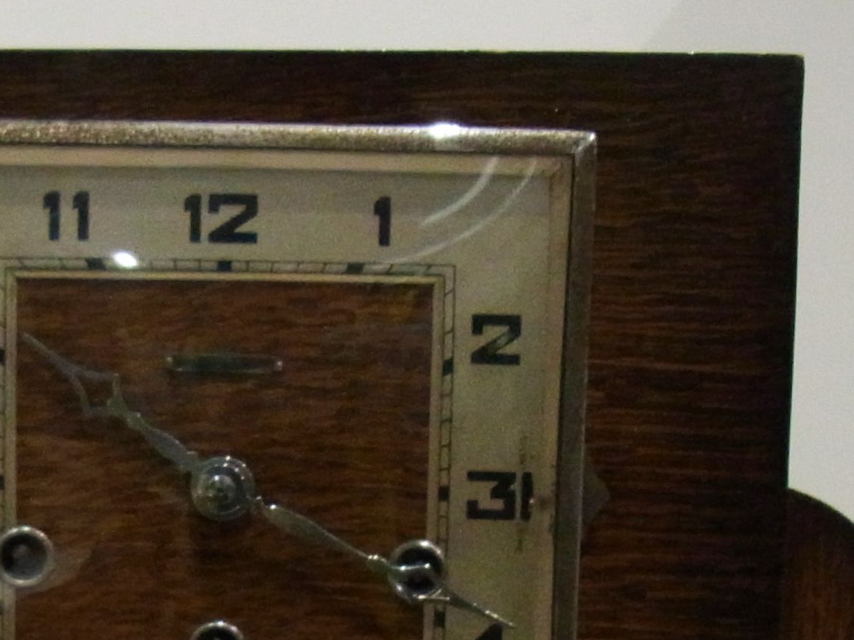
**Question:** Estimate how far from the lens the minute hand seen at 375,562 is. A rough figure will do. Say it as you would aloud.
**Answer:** Fifty centimetres.

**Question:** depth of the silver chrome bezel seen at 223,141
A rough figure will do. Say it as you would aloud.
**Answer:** Forty-nine centimetres.

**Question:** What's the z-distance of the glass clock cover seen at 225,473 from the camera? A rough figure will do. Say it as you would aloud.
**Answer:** Fifty centimetres.

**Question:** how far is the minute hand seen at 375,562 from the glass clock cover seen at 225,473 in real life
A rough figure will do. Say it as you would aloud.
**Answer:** Four centimetres.

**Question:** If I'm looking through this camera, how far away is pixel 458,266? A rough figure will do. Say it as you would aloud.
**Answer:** Fifty centimetres.

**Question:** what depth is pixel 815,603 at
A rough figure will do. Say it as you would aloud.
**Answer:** Forty-nine centimetres.

